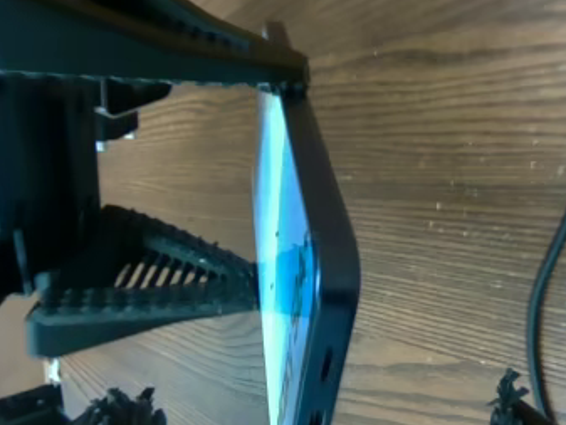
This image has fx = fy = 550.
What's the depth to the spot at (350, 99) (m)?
0.308 m.
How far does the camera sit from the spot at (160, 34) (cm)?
13.7 cm.
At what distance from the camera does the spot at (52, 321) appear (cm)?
17.0 cm.
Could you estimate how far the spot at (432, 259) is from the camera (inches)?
10.9 in.
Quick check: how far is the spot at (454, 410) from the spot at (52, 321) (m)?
0.207 m.
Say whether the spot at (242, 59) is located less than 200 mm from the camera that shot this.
Yes.
